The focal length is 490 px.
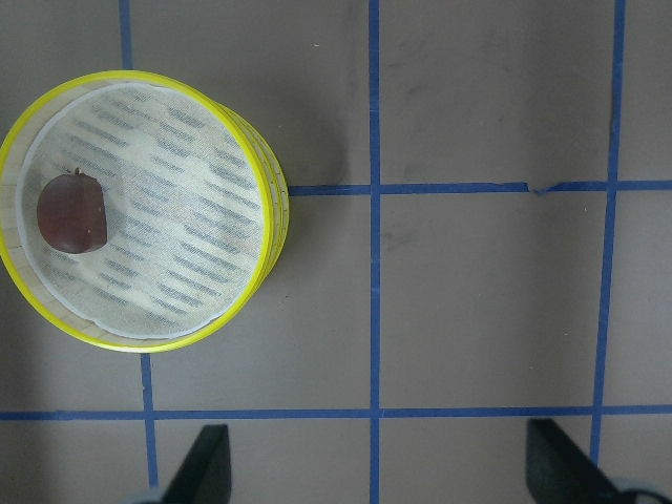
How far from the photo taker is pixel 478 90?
0.477 meters

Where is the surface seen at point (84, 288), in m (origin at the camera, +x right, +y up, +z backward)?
(-0.218, -0.031, -0.418)

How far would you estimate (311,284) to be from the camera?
0.505 m

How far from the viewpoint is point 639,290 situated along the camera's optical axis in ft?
1.650

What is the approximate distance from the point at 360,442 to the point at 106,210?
34.7cm

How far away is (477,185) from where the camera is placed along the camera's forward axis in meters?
0.489

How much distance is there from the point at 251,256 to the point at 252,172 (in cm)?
7.0

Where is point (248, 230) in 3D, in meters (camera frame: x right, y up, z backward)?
(-0.075, 0.018, -0.409)

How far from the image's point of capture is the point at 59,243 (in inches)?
14.86

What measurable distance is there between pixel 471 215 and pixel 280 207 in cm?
19.6

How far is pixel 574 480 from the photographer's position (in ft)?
0.379

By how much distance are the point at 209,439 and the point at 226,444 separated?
0.010m

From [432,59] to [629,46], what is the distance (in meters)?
0.191

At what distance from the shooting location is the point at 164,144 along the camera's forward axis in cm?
40.2

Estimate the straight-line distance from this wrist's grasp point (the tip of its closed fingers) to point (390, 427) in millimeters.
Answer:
392

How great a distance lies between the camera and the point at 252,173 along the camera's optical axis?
40.2cm

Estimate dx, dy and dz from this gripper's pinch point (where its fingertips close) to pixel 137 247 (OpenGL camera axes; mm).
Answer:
(-182, 62, -254)

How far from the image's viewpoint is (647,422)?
52.3 centimetres

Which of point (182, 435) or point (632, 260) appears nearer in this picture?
point (632, 260)

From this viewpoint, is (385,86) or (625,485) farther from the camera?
(625,485)

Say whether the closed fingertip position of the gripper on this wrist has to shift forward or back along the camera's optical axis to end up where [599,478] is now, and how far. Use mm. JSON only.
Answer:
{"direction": "back", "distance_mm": 49}

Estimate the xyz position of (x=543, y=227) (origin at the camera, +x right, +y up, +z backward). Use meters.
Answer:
(0.208, 0.025, -0.495)

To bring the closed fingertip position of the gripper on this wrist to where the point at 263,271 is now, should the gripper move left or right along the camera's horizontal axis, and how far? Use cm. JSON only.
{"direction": "left", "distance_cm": 7.1}

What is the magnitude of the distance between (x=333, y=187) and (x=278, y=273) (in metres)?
0.105
